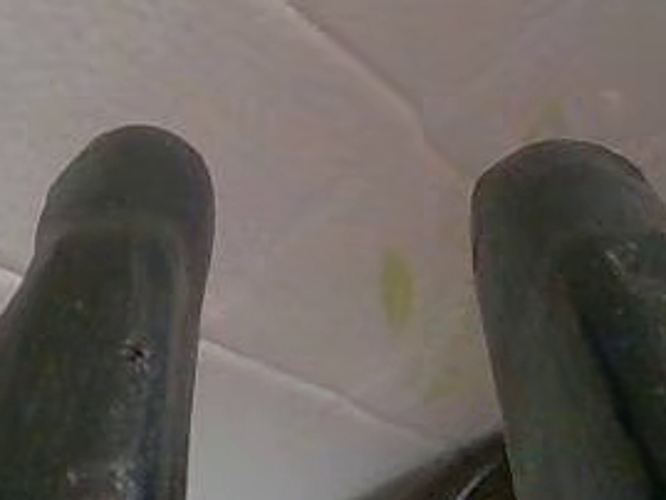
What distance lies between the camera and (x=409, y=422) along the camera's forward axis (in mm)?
435

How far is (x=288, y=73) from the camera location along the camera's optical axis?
0.890 feet

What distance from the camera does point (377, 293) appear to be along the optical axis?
14.22 inches

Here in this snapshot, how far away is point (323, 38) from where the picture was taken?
0.880ft

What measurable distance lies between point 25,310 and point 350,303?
0.949 ft

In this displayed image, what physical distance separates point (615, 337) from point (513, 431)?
2.7 centimetres

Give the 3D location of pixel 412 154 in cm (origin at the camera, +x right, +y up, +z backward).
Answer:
(2.5, 3.0, -31.8)

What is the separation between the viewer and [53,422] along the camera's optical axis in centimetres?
6.1

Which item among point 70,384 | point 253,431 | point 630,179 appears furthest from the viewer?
point 253,431

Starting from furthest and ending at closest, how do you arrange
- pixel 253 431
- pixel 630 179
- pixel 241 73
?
pixel 253 431, pixel 241 73, pixel 630 179

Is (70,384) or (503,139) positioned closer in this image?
(70,384)

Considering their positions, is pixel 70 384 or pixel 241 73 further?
pixel 241 73

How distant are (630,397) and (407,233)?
0.914ft

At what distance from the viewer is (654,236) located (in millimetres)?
78

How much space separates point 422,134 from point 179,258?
240 millimetres

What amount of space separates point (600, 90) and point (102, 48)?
0.176 m

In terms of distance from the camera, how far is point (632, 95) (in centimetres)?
34.8

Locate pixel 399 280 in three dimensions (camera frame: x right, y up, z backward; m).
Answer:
(0.023, -0.010, -0.362)

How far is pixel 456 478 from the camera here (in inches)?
19.19

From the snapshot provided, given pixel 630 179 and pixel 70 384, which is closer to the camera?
pixel 70 384

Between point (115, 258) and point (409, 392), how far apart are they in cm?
35.2

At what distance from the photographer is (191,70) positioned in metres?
0.256

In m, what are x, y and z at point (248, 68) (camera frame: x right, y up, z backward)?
(-0.022, 0.048, -0.264)
